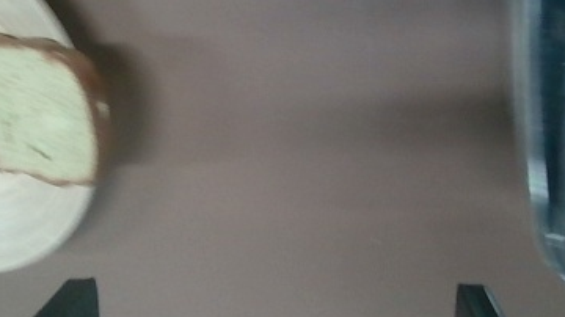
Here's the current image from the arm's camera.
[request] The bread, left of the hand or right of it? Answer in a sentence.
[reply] To line up with the bread, the gripper must shift left.
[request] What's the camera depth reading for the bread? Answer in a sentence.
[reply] The photo places the bread at a depth of 44.0 centimeters.
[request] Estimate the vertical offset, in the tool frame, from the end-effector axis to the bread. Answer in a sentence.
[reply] The gripper's vertical error to the bread, expressed in its own frame, is 1.5 centimeters up.
